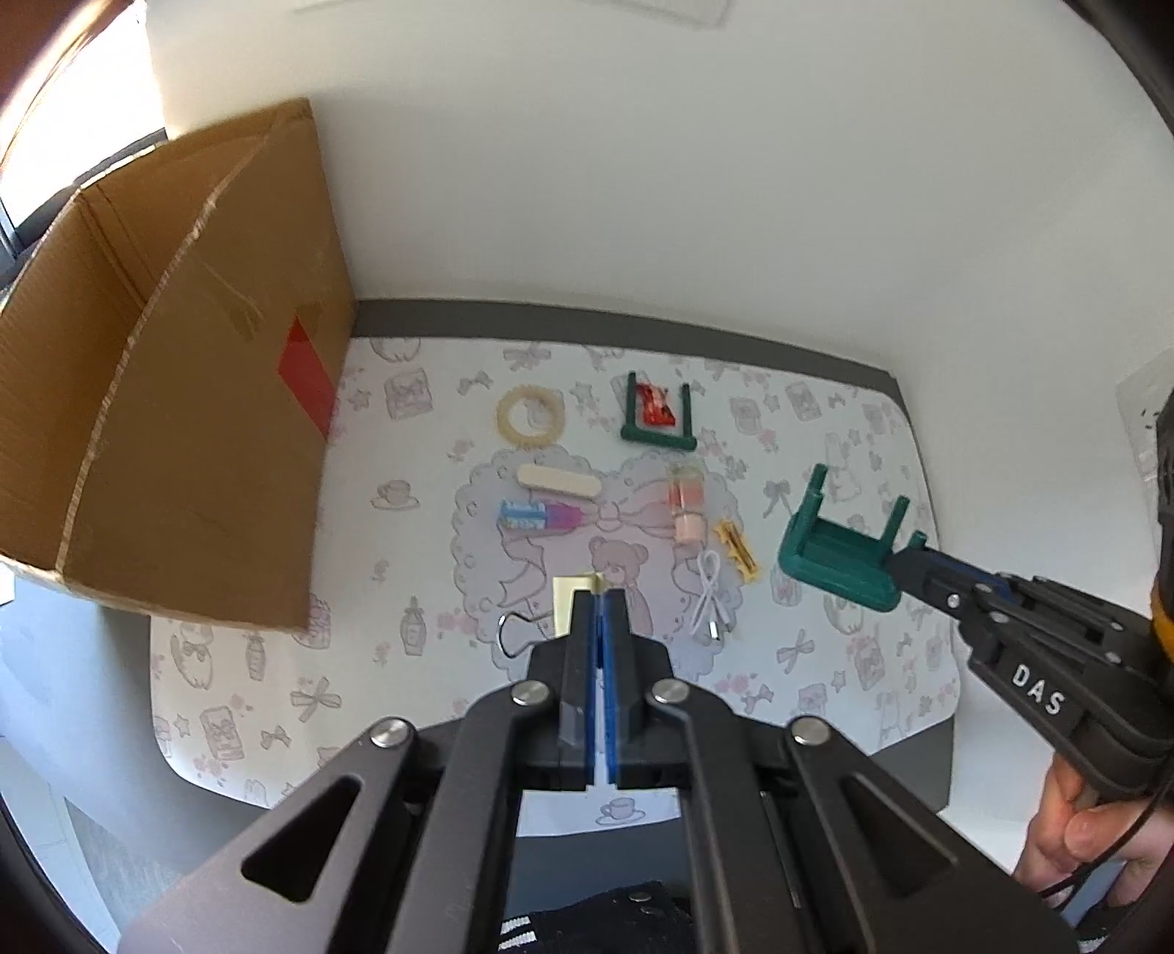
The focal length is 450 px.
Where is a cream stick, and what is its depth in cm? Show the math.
Pixel: (558, 478)
Edge pixels: (516, 473), (601, 489)
Apparent size = sqrt((601 - 516)**2 + (489 - 473)**2) = 86 px
Physical size ~ 6.3 cm
Depth = focal length * physical size / apparent size = 450 * 6.3 / 86 = 33.0 cm
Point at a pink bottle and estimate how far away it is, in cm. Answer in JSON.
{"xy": [685, 503], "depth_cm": 34.0}
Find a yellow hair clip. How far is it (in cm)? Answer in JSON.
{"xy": [737, 561], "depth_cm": 33.6}
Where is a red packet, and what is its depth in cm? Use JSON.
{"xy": [656, 406], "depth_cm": 36.3}
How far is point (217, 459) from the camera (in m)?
0.159
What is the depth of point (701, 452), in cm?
36.0
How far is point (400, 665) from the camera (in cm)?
26.3
